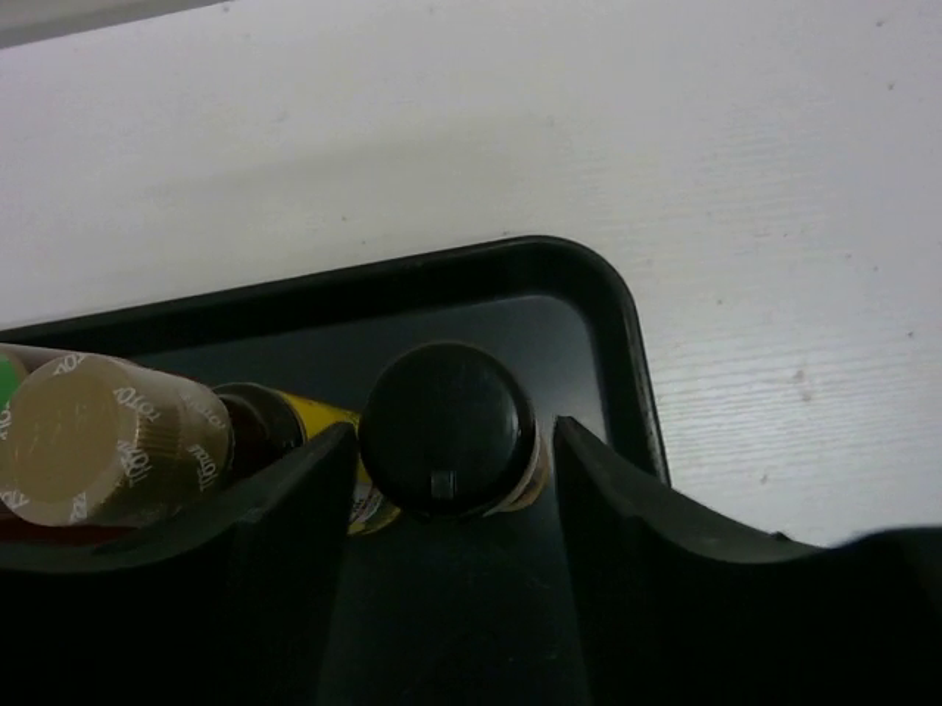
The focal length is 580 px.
- Is the breadth of the small dark bottle at column 452, row 447 smaller than 50 millimeters?
- Yes
- Tell me which of the tray and the small dark bottle at column 452, row 447 is more distant from the lens.
- The tray
